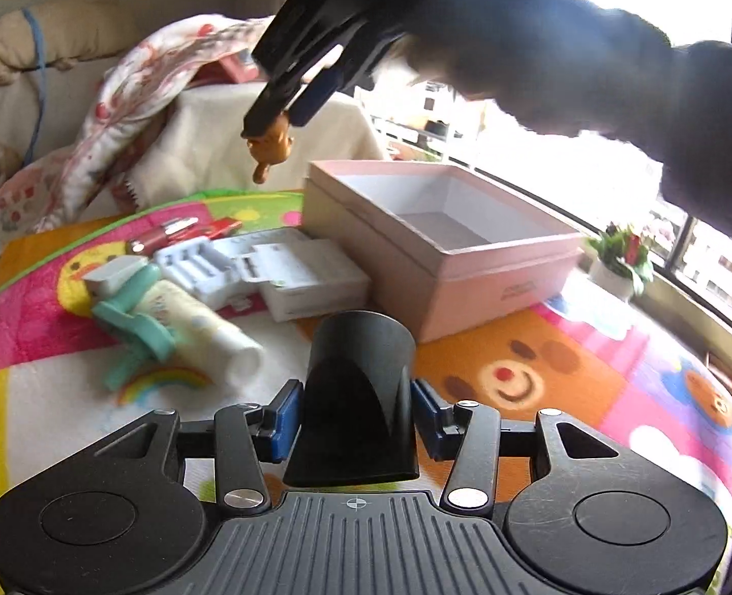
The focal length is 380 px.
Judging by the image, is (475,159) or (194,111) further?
(475,159)

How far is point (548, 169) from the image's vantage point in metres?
2.088

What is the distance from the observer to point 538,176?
7.039 feet

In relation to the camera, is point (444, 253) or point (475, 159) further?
point (475, 159)

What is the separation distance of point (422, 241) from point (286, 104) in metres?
0.115

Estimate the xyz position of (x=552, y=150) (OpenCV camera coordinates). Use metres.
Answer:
(1.166, -0.908, 2.033)

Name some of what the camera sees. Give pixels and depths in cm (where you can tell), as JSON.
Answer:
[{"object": "small flower pot", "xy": [618, 261], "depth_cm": 141.6}, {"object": "patterned cloth", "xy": [151, 103], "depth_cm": 34.5}, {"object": "dark sleeve", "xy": [583, 47]}, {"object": "white carton", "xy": [308, 278], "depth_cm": 24.7}, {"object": "red pen", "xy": [166, 233], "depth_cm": 28.6}, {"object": "teal clip", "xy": [135, 321], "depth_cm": 17.4}]

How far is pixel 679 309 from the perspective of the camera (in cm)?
141.9

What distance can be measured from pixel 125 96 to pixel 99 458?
47.3cm

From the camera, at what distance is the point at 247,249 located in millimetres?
301

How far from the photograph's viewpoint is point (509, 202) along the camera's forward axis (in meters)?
0.380

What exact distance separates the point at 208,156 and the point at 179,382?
30.6 cm

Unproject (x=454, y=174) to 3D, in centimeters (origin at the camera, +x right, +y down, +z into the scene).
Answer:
(10.8, -14.8, 43.5)

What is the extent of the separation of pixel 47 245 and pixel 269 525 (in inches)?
15.06

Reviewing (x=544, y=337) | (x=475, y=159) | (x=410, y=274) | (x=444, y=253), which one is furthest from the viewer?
(x=475, y=159)

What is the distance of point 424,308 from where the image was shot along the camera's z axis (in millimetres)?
236

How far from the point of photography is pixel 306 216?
1.175ft

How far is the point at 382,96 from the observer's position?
2.461 meters
